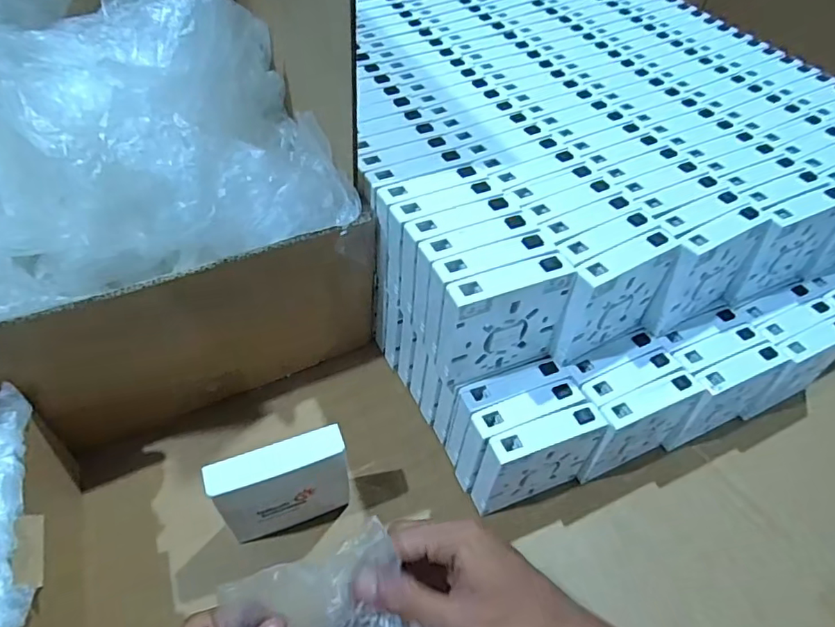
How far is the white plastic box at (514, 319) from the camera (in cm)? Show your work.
Edges: (439, 331), (571, 289)
Physical span ≈ 9.5 cm
Span in the image = √((571 − 439)² + (331 − 289)²) = 139 px
Focal length ≈ 540 px
Depth = focal length × physical span / span in the image = 540 × 9.5 / 139 = 36.9 cm
